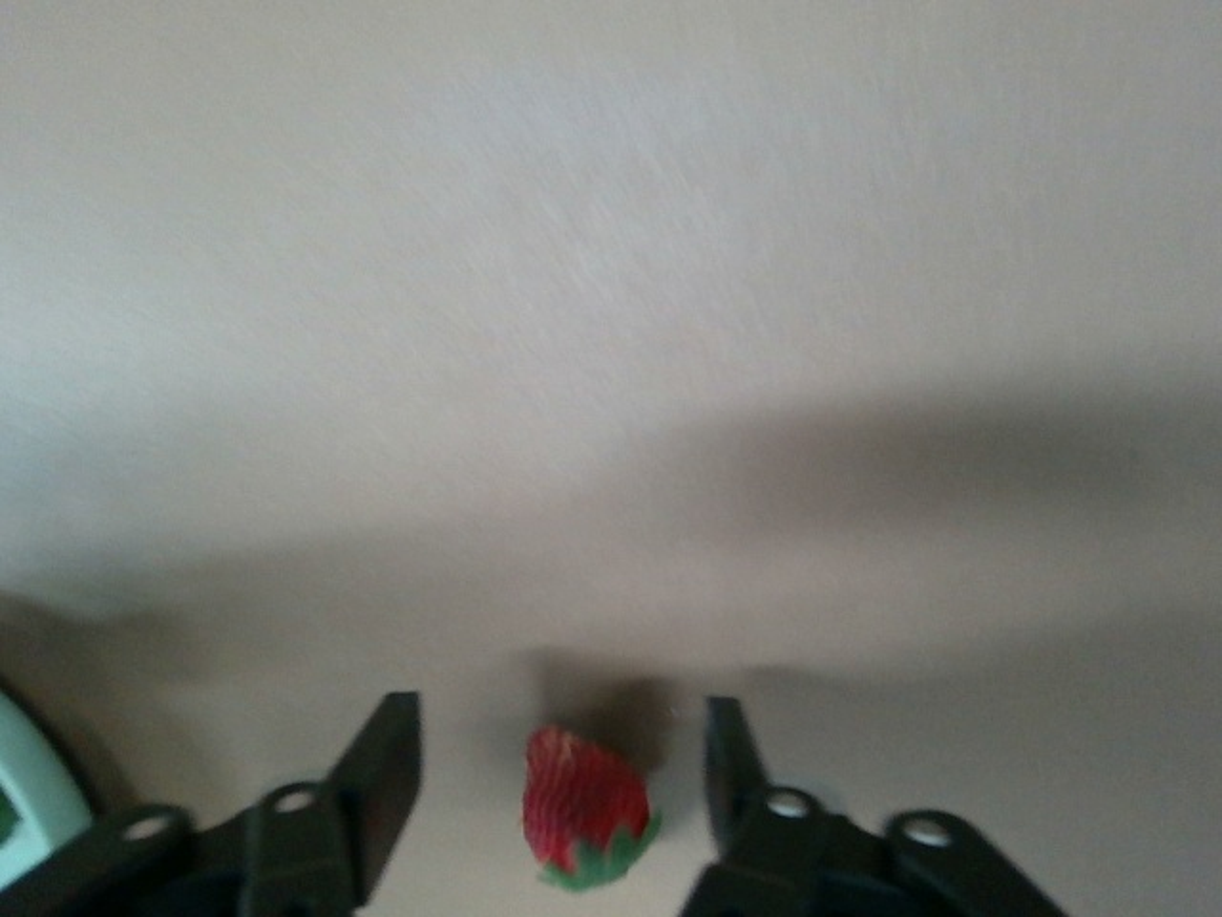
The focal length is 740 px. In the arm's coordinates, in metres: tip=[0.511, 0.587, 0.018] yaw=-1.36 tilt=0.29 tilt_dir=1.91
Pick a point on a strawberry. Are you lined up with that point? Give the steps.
Strawberry: pixel (587, 826)
Where the gripper would land: (596, 688)
Gap right in the image: about 0.005 m
Gap up in the image: about -0.021 m
Image right, in the arm's axes = (cos(yaw), sin(yaw)) = (cos(-1.36), sin(-1.36)) = (0.209, -0.978)
Image up, in the arm's axes = (-sin(yaw), cos(yaw)) = (0.978, 0.209)
Move = gap right * image right + gap up * image up = 0.005 * (0.209, -0.978) + (-0.021) * (0.978, 0.209) = (-0.019, -0.009) m
New position = tip + move = (0.511, 0.587) + (-0.019, -0.009) = (0.492, 0.578) m
Distance to move = sqrt((-0.019)^2 + (-0.009)^2) = 0.021 m
Lined up (within 0.02 m)? 0.021 >= 0.02, so no
